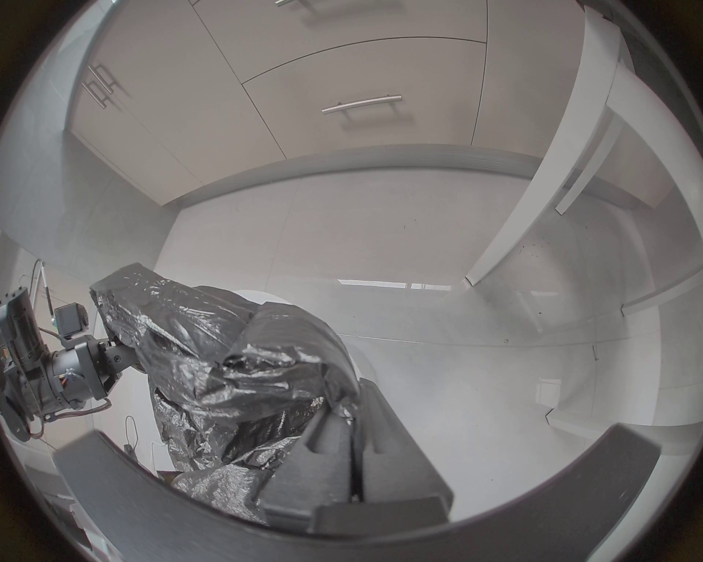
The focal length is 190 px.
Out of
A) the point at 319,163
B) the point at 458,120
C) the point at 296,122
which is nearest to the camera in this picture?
the point at 458,120

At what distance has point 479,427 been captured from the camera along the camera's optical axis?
247 mm

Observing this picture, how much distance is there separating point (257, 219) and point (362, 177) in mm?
344

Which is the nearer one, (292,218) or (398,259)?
(398,259)

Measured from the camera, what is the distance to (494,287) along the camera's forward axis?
0.322m

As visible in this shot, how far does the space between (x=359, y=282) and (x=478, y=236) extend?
283 mm

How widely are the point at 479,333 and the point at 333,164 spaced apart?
562 millimetres

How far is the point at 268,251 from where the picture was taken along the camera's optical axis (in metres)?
0.481

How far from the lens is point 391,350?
0.334m

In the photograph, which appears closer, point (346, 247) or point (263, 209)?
point (346, 247)

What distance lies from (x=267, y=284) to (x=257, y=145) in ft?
1.206

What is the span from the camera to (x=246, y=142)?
38.6 cm

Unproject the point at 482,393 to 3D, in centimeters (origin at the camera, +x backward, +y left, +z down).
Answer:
(-26.8, -23.7, 20.1)

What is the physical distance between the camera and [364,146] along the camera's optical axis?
1.279 feet

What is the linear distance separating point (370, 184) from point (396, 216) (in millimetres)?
132

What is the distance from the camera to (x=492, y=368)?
0.277m

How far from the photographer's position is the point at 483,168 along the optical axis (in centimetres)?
40.6

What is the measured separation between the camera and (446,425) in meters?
0.265

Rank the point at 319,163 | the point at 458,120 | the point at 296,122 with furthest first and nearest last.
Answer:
the point at 319,163 → the point at 296,122 → the point at 458,120

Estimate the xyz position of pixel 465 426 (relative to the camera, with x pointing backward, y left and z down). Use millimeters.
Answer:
(-255, -206, 260)

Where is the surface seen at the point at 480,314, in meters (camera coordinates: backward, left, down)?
(-0.314, -0.247, 0.062)

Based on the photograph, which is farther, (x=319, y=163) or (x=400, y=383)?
(x=319, y=163)

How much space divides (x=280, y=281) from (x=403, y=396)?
363 millimetres
